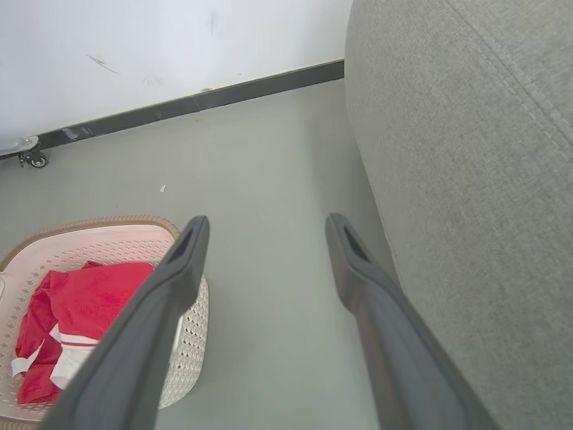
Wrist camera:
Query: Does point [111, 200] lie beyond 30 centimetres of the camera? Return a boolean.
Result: True
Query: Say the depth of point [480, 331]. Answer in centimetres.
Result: Around 17.1 centimetres.
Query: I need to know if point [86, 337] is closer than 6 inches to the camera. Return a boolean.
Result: False
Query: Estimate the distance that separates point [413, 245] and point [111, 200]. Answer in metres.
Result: Around 0.580 metres.
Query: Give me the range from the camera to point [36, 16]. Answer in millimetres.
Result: Around 469 millimetres.
